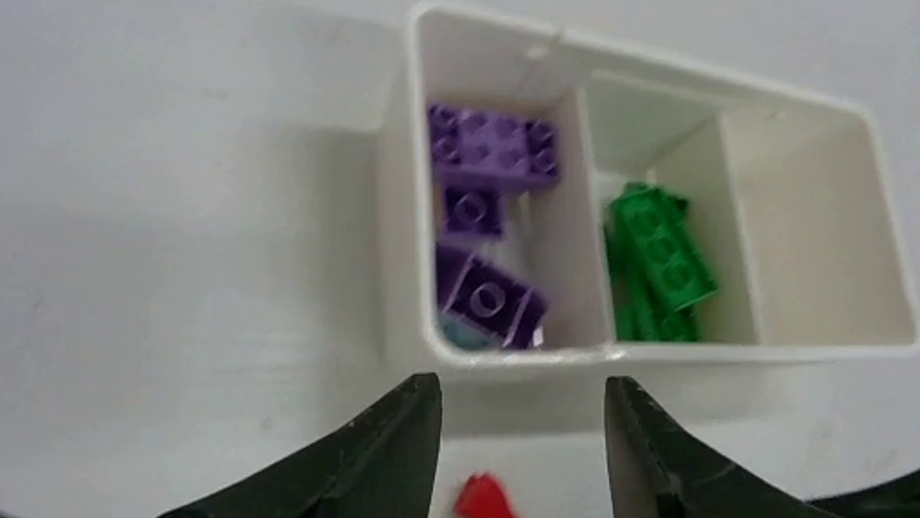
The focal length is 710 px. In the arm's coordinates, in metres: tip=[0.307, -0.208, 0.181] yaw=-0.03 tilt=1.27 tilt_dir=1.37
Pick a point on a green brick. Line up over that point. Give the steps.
Green brick: at (656, 241)
Going straight down, the gripper lands at: (347, 476)
Offset right in the picture ~ 0.131 m
Offset up in the picture ~ 0.116 m
Picture right, in the arm's axes = (cos(yaw), sin(yaw)) = (cos(-0.03), sin(-0.03)) = (1.000, -0.030)
Picture up, in the arm's axes = (-sin(yaw), cos(yaw)) = (0.030, 1.000)
Move = offset right * picture right + offset up * picture up = 0.131 * (1.000, -0.030) + 0.116 * (0.030, 1.000) = (0.134, 0.112) m
Target = tip + move = (0.307, -0.208) + (0.134, 0.112) = (0.441, -0.096) m
Distance to move = sqrt(0.134**2 + 0.112**2) = 0.175 m
Lined up before the move (within 0.02 m)? 0.175 >= 0.02, so no
